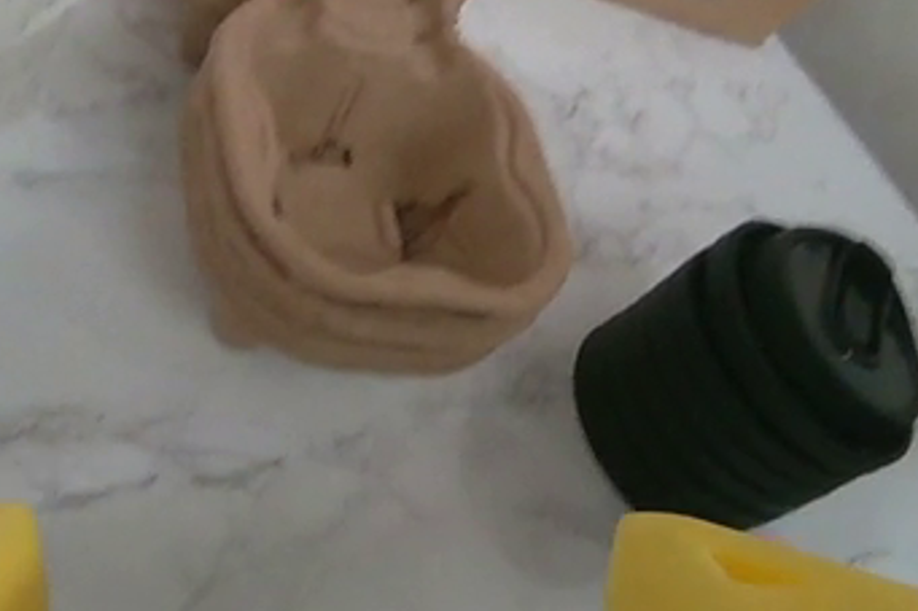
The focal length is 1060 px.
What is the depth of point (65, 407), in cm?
28.5
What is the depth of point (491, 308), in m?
0.273
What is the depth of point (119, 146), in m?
0.341
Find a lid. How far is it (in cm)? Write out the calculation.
Position in the image: (835, 327)
Opposite edges: (805, 230), (859, 411)
Apparent size = √((859 - 805)² + (411 - 230)²) = 189 px
True size ≈ 6.3 cm
Depth = focal length × true size / apparent size = 1060 × 6.3 / 189 = 35.3 cm
